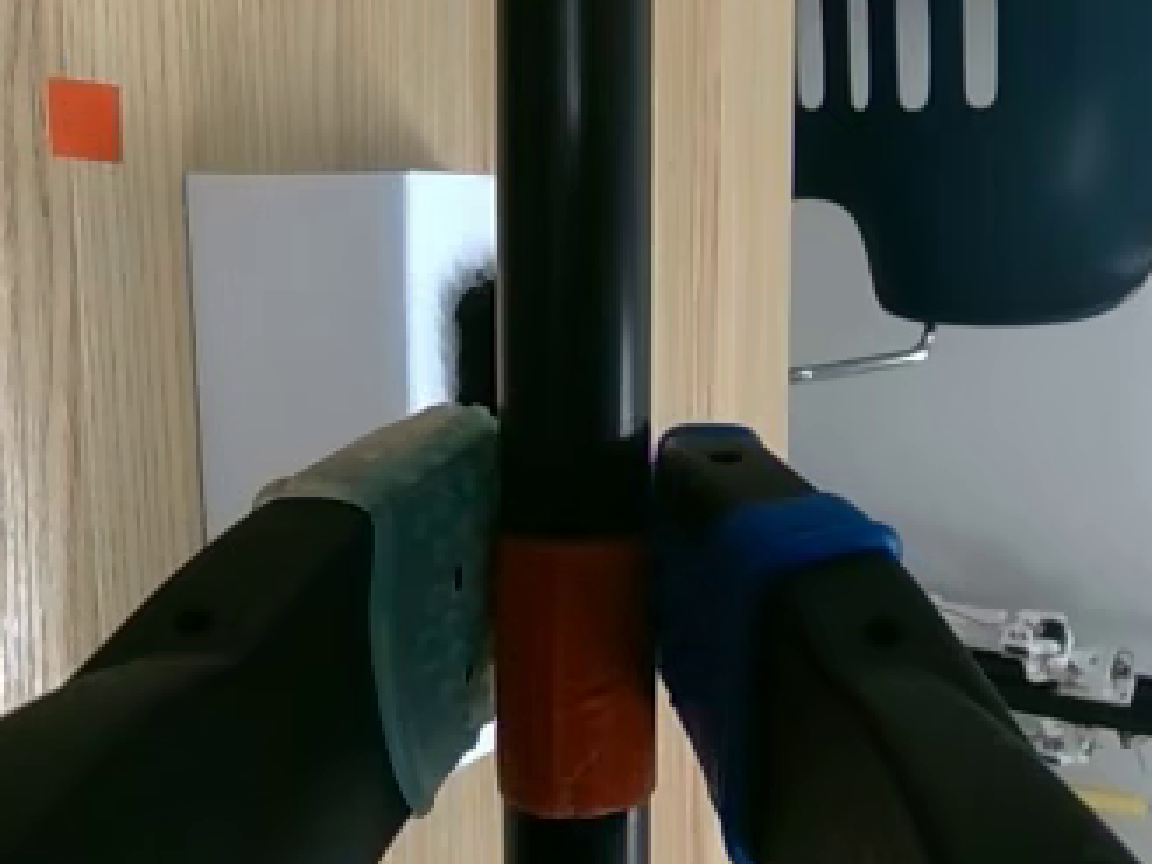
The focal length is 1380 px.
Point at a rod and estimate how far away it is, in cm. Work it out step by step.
Pixel: (579, 127)
Opposite edges: (498, 440), (648, 440)
Span in pixels = 648 - 498 = 150 px
Actual span ≈ 1.3 cm
Depth = focal length · actual span / span in pixels = 1380 · 1.3 / 150 = 12.0 cm
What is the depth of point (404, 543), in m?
0.106
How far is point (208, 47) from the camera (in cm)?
36.3
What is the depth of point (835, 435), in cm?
203.1
